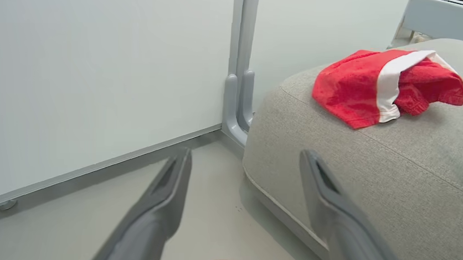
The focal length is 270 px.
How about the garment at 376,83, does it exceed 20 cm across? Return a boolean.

False

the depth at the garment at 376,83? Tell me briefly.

Looks like 39.0 cm.

